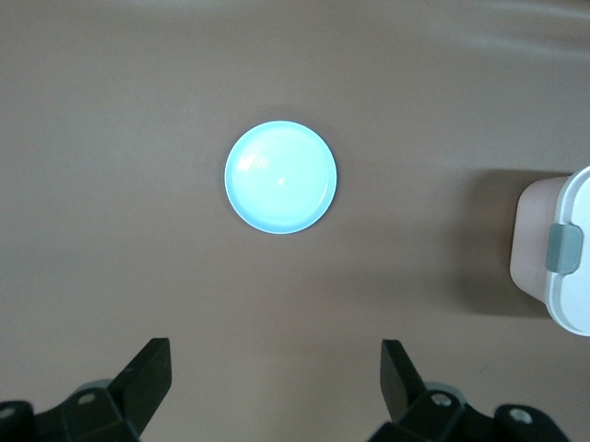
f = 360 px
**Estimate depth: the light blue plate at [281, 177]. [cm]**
approx. 60.3 centimetres

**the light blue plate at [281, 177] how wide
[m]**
approx. 0.187 metres

